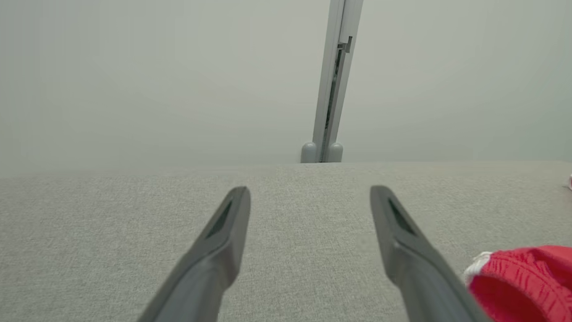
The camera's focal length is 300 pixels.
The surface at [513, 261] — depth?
17.5 centimetres
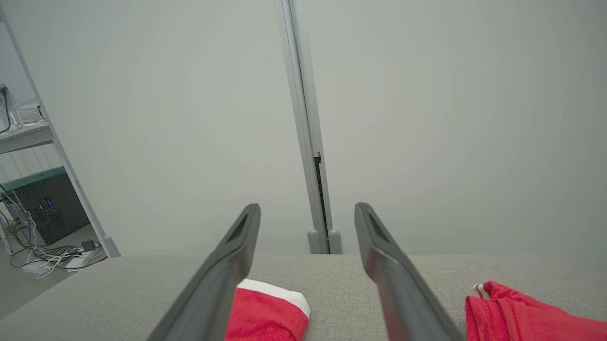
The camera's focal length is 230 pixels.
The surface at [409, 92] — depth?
57.9 centimetres
